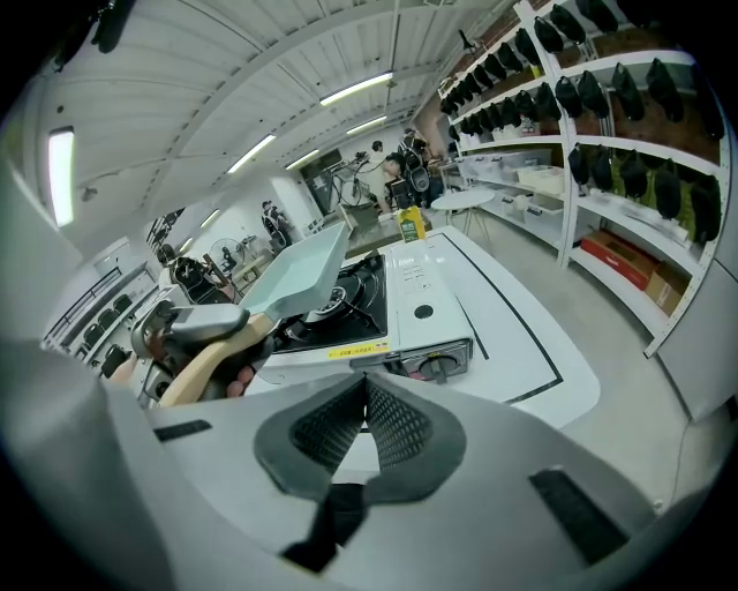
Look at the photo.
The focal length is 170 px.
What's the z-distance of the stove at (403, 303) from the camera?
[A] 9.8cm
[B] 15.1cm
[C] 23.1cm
C

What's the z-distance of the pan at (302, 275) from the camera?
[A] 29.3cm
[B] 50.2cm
A

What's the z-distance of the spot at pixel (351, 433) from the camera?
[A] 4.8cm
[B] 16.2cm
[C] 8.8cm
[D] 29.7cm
C

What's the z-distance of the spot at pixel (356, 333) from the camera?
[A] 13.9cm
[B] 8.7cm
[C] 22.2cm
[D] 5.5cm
C

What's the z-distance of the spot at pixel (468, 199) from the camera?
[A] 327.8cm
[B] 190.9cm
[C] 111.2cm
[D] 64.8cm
C

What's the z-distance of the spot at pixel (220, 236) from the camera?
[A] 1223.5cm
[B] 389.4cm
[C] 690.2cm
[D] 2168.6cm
B

